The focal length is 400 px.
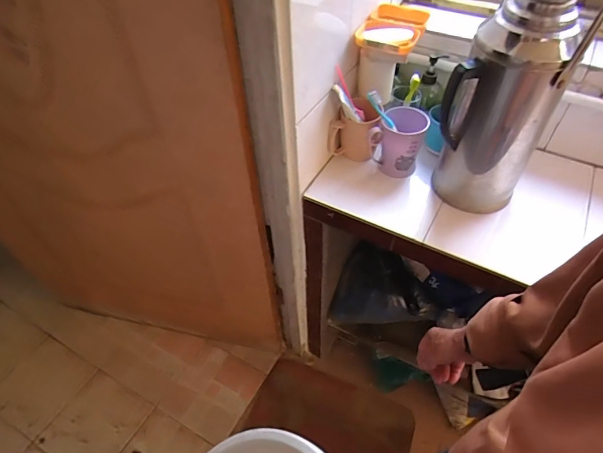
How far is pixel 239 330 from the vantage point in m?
1.285

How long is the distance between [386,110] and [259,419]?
0.961 m

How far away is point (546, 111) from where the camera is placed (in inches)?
22.39

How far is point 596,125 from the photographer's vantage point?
0.729 metres

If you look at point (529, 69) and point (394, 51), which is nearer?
point (529, 69)

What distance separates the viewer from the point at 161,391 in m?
1.259

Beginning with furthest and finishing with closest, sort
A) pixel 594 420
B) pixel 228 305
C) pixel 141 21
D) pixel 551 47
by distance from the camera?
pixel 228 305
pixel 141 21
pixel 551 47
pixel 594 420

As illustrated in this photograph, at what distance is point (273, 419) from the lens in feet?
3.951

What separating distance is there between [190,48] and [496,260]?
857 millimetres

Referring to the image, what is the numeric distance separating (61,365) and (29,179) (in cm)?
71.7

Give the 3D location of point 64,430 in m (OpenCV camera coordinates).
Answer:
(-0.700, 0.604, 1.203)

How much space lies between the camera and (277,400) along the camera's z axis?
4.034 feet

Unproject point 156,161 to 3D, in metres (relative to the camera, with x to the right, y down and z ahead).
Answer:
(-0.275, -0.123, 0.764)

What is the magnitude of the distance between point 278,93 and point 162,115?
0.206 metres

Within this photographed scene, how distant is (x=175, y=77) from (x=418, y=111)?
1.467ft

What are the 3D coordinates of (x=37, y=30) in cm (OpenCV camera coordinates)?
(-40.0, -29.8, 62.0)

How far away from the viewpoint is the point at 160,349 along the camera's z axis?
133.9 centimetres

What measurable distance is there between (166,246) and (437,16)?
815mm

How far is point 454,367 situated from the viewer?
630mm

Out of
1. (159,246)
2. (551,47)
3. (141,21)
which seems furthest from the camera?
(159,246)

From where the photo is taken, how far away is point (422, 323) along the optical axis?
1040 millimetres

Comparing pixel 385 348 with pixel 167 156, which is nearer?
pixel 167 156

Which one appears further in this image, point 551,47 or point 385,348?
point 385,348
